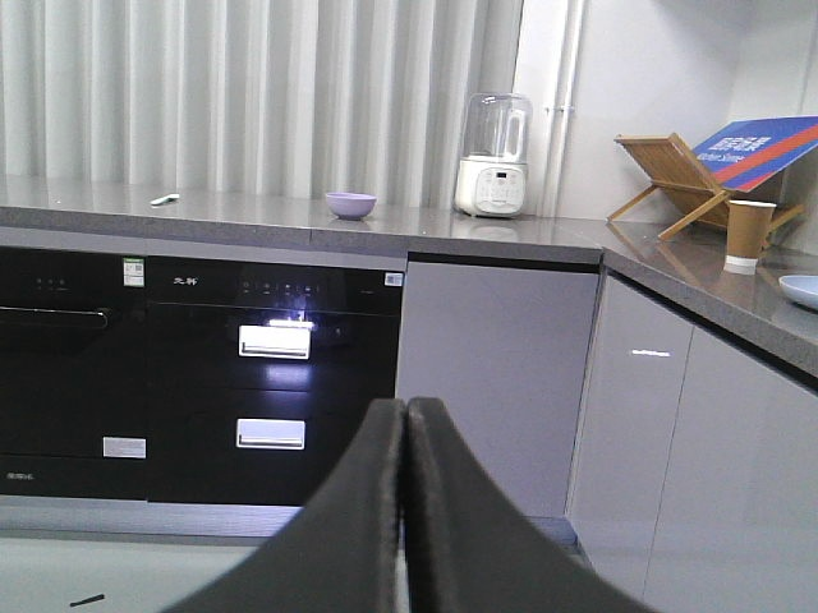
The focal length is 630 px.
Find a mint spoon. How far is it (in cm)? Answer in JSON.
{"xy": [165, 198], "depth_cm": 168.2}
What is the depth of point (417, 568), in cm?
8.9
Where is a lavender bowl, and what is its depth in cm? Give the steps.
Position in the image: (352, 203)
Edge pixels: (328, 204), (372, 208)
Size in the image = √((372 - 328)² + (208 - 204)²) = 44 px
True size ≈ 11.3 cm
Distance from the camera = focal length × true size / size in the image = 630 × 11.3 / 44 = 161.8 cm
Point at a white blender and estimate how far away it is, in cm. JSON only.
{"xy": [495, 157], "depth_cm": 190.1}
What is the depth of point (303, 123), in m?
2.001
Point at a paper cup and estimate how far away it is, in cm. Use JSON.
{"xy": [749, 235], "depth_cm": 133.7}
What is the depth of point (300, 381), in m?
1.539
